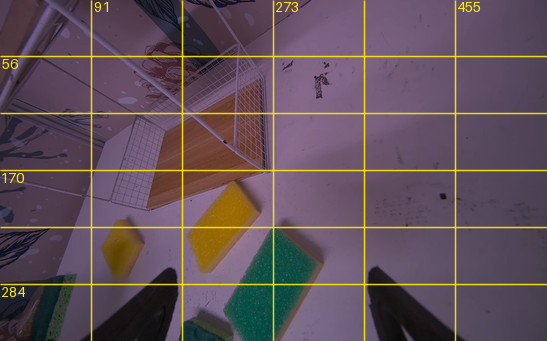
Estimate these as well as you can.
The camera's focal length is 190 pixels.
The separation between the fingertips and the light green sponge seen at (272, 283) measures 14 centimeters.
